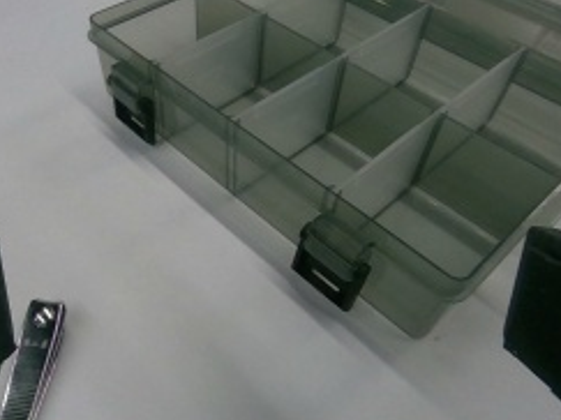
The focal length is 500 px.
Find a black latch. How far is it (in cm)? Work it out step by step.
Position in the image: (331, 257)
Endpoints: (301, 232), (363, 283)
Size in pixels = √((363 - 301)² + (283 - 232)²) = 80 px
Real size ≈ 2.7 cm
Depth = focal length · real size / size in pixels = 500 · 2.7 / 80 = 16.9 cm
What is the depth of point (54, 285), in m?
0.192
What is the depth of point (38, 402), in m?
0.161
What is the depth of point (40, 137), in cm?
23.9
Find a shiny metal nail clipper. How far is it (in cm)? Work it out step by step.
Position in the image: (33, 370)
Endpoints: (6, 384), (42, 394)
Size in pixels = √((42 - 6)² + (394 - 384)²) = 37 px
Real size ≈ 1.2 cm
Depth = focal length · real size / size in pixels = 500 · 1.2 / 37 = 16.2 cm
